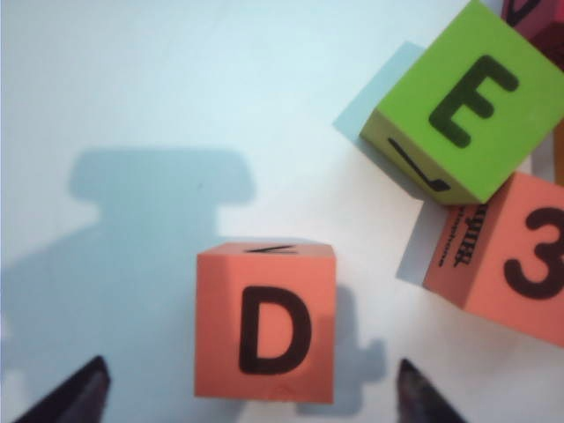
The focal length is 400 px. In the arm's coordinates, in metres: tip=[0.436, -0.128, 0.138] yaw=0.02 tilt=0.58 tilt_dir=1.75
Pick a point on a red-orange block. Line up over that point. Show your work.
Red-orange block: pixel (496, 264)
Spot straight below the gripper: (275, 329)
Error right in the image ≈ 0.075 m
Error up in the image ≈ 0.025 m
Image right, in the arm's axes = (cos(yaw), sin(yaw)) = (cos(0.02), sin(0.02)) = (1.000, 0.020)
Image up, in the arm's axes = (-sin(yaw), cos(yaw)) = (-0.020, 1.000)
Move = error right × image right + error up × image up = 0.075 × (1.000, 0.020) + 0.025 × (-0.020, 1.000) = (0.074, 0.027) m
Goal = tip + move = (0.436, -0.128) + (0.074, 0.027) = (0.510, -0.101) m
Length of the move = √(0.074² + 0.027²) = 0.079 m
Lined up before the move (within 0.02 m)? 0.079 ≥ 0.02, so no
